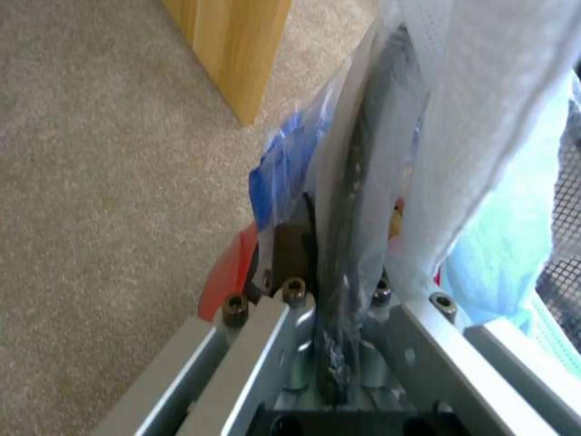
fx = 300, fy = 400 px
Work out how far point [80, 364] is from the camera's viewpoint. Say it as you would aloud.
Three hundred seventeen millimetres

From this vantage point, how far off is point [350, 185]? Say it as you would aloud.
Eighty-seven millimetres

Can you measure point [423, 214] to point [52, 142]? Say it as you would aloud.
Four hundred seventy-seven millimetres

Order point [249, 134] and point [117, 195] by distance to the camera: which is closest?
Point [117, 195]

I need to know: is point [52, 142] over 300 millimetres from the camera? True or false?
True

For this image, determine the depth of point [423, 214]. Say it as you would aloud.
Ninety-two millimetres

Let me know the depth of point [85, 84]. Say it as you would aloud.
Four hundred forty-eight millimetres

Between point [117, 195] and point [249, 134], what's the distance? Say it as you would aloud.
Two hundred thirty-three millimetres

